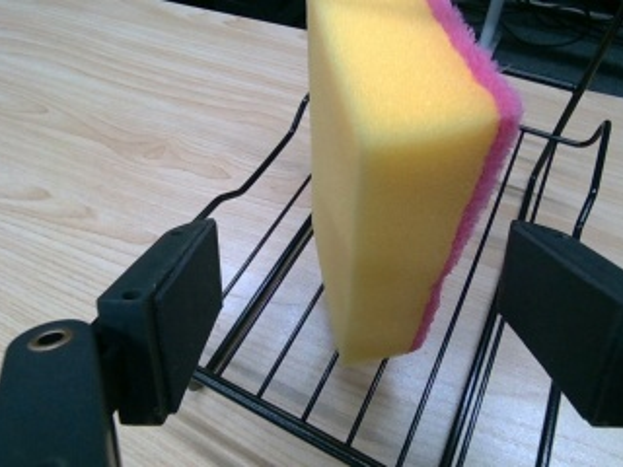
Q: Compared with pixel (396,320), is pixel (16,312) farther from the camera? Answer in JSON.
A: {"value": true}
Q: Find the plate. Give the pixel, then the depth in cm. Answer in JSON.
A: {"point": null, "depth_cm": null}
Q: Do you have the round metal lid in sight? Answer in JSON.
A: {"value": false}
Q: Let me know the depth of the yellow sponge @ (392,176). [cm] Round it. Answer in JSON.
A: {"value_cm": 8}
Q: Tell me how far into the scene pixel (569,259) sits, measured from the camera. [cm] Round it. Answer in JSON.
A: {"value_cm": 8}
